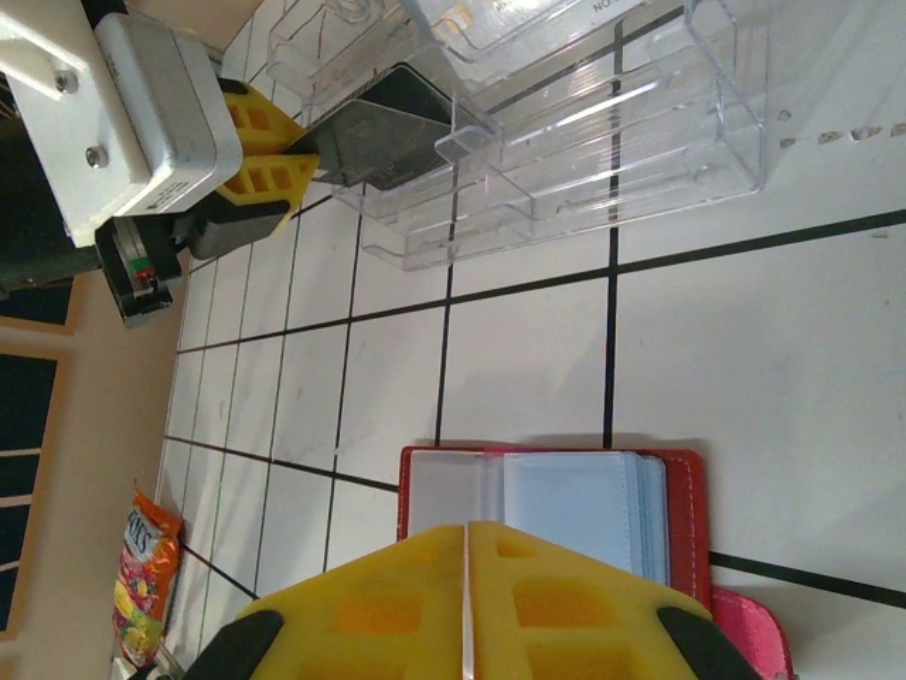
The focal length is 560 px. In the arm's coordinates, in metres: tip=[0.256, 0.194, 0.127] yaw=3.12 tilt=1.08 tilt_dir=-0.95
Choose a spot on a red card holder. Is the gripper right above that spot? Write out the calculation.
Red card holder: at (566, 503)
Where the gripper would land: (757, 537)
Error right in the image ≈ -0.059 m
Error up in the image ≈ 0.013 m
Image right, in the arm's axes = (cos(yaw), sin(yaw)) = (cos(3.12), sin(3.12)) = (-1.000, 0.022)
Image up, in the arm's axes = (-sin(yaw), cos(yaw)) = (-0.022, -1.000)
Move = error right × image right + error up × image up = -0.059 × (-1.000, 0.022) + 0.013 × (-0.022, -1.000) = (0.059, -0.014) m
New position = tip + move = (0.256, 0.194) + (0.059, -0.014) = (0.315, 0.180) m
Length of the move = √(0.059² + (-0.014)²) = 0.061 m
Lined up (within 0.02 m)? 0.061 ≥ 0.02, so no
